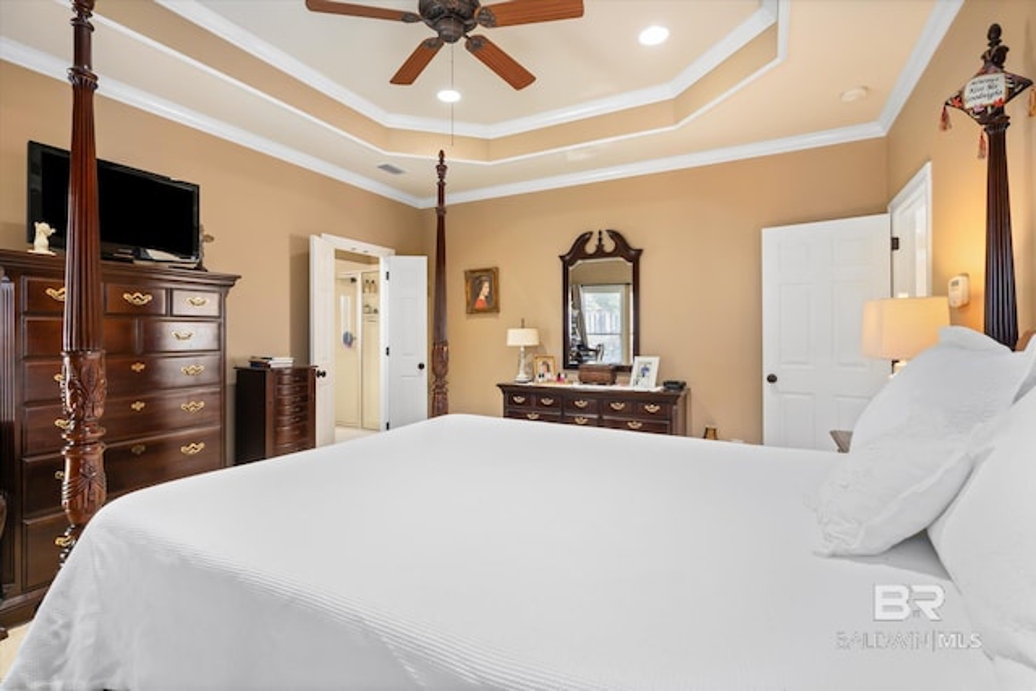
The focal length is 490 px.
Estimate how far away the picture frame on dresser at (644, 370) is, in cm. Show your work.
Endpoints: (644, 356), (644, 389)
Real size ≈ 28.6 cm
Apparent size = 389 - 356 = 33 px
Depth = focal length · real size / apparent size = 490 · 28.6 / 33 = 424.7 cm
